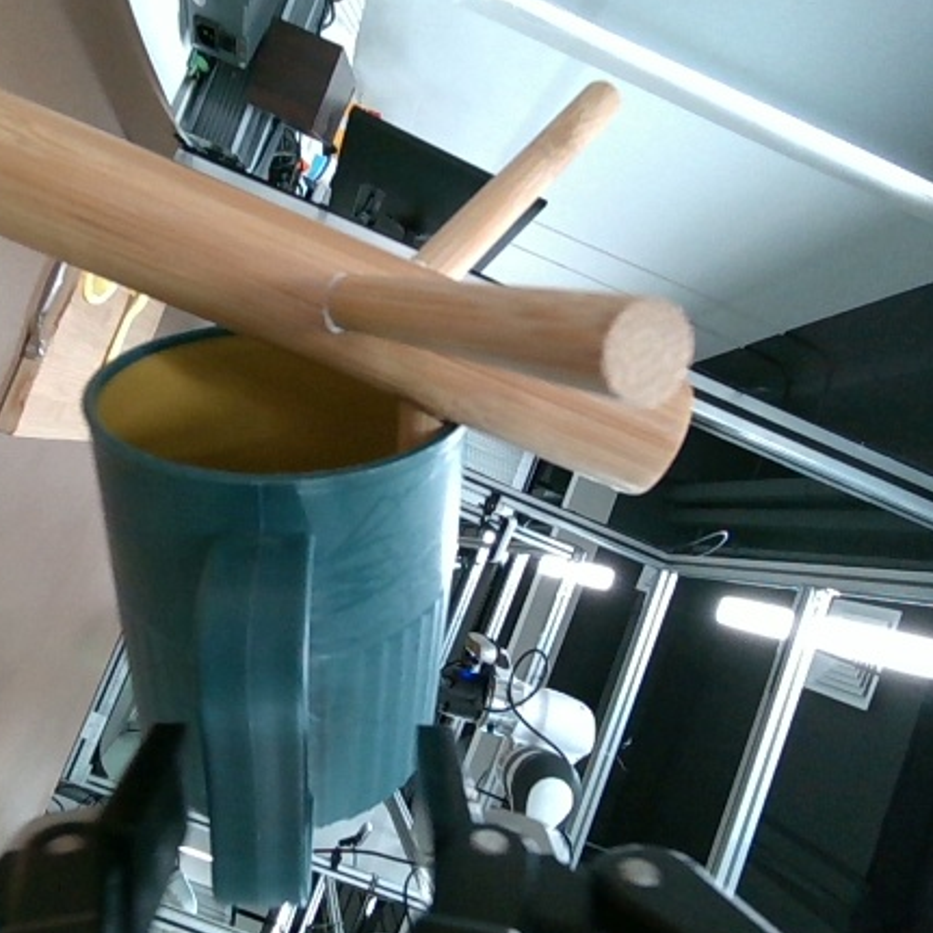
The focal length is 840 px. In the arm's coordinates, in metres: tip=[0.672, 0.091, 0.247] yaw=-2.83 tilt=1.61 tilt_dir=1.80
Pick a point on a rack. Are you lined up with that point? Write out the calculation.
Rack: at (92, 169)
Where the gripper would land if it went straight down: (302, 767)
Error right in the image ~ 0.092 m (measured parallel to the ground, though from here the point appears left of the landing spot)
Error up in the image ~ 0.006 m
Image right, in the arm's axes = (cos(yaw), sin(yaw)) = (cos(-2.83), sin(-2.83)) = (-0.952, -0.307)
Image up, in the arm's axes = (-sin(yaw), cos(yaw)) = (0.307, -0.952)
Move = error right * image right + error up * image up = 0.092 * (-0.952, -0.307) + 0.006 * (0.307, -0.952) = (-0.086, -0.034) m
New position = tip + move = (0.672, 0.091) + (-0.086, -0.034) = (0.586, 0.057) m
Length of the move = sqrt((-0.086)**2 + (-0.034)**2) = 0.092 m
Lined up (within 0.02 m)? 0.092 >= 0.02, so no
